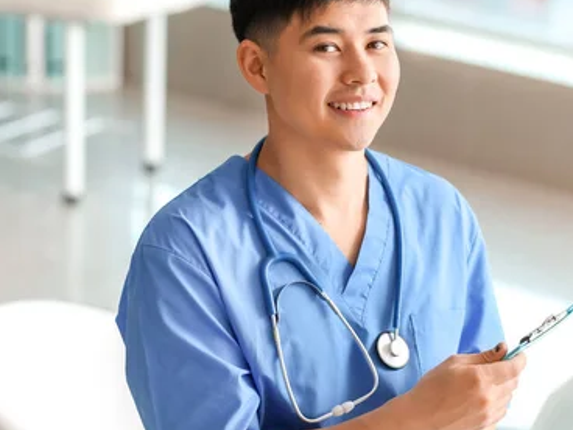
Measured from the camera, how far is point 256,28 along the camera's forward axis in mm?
1719

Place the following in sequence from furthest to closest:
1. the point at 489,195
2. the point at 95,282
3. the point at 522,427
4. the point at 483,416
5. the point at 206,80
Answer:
the point at 206,80, the point at 489,195, the point at 95,282, the point at 522,427, the point at 483,416

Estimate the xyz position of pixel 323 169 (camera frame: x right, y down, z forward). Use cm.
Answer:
(4, -5, 176)

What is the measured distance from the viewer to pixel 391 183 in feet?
6.13

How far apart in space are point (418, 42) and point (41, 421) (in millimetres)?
3881

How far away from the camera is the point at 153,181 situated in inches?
221

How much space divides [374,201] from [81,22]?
11.3 feet

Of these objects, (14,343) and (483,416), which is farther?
(14,343)

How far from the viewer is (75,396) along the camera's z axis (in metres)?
2.48

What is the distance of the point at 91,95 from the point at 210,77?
0.50m

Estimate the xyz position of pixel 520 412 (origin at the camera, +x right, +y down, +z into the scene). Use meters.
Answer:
(0.32, 0.27, 2.28)

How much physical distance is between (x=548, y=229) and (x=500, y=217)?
0.18 meters

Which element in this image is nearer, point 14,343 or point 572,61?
point 14,343

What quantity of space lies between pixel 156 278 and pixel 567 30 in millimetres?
4405

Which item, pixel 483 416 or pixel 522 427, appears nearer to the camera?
pixel 483 416

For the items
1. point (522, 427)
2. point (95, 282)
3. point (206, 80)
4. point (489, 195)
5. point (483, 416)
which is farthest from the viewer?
point (206, 80)

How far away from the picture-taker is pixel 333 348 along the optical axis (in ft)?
5.62

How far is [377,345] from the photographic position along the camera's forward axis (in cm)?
173

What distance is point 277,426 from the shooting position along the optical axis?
170 centimetres

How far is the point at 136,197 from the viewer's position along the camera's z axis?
545 centimetres

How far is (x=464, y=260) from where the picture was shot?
1.88m

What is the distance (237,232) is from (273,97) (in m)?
0.15

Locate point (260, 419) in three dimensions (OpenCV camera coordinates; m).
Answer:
(-0.03, 0.21, 1.69)
